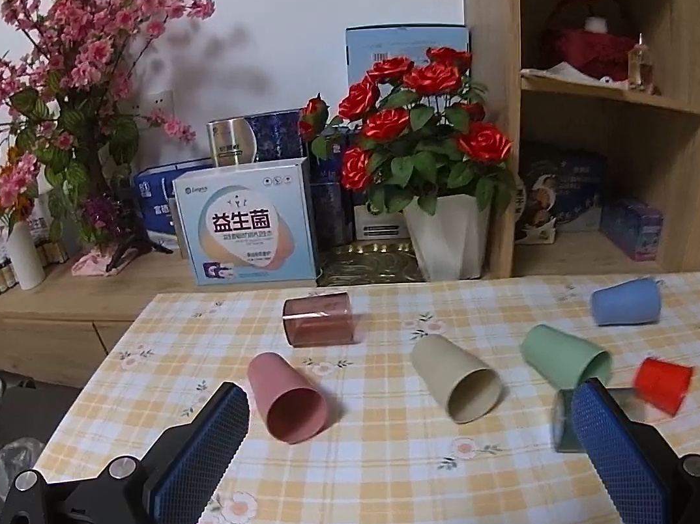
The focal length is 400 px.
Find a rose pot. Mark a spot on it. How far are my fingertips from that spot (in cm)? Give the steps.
Where the fingertips would meet: at (407, 372), depth ≈ 13.1 cm
Rose pot: at (448, 239), depth ≈ 69.2 cm
Ahead = object depth - fingertip depth = 69.2 - 13.1 = 56.1 cm
Right of the fingertips ≈ 7.1 cm
Down from the fingertips ≈ -8.5 cm
Straight-line distance = √(ahead² + right² + down²) = √(56.1² + 7.1² + (-8.5)²) = 57.2 cm
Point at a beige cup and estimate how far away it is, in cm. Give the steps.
Location: (434, 362)
Edge pixels: (423, 337), (488, 412)
Span in pixels = √((488 - 423)² + (412 - 337)²) = 99 px
True span ≈ 11.8 cm
Distance = focal length × true span / span in pixels = 400 × 11.8 / 99 = 47.7 cm
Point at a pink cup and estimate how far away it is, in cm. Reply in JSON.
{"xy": [292, 409], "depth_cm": 42.9}
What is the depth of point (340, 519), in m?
0.314
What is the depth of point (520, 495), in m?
0.332
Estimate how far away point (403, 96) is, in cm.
53.6
